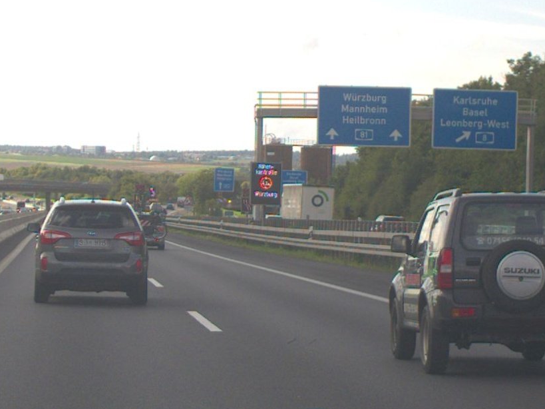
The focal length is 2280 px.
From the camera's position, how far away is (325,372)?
72.5ft

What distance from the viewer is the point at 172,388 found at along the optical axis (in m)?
19.9

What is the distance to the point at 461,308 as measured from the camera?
68.2 ft

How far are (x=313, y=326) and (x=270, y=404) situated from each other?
12806 millimetres

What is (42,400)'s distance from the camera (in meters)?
18.4

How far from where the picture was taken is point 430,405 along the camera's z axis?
1845 cm

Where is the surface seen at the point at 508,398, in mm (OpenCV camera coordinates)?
(1985, 1628, 19399)

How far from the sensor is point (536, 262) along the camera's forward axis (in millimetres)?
19950

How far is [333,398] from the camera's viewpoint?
19.1 meters

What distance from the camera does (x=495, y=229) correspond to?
20.2 meters

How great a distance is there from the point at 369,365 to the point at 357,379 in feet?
7.44

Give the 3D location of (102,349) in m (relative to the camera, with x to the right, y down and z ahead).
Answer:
(-1.89, 1.60, 25.31)

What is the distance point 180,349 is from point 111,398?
670 cm

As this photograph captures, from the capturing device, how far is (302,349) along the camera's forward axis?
25.8 m

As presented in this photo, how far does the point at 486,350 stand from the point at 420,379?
3.79 ft

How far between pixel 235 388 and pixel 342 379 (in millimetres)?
1523

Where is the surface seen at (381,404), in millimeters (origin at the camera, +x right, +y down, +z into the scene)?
(880, 1604, 18442)
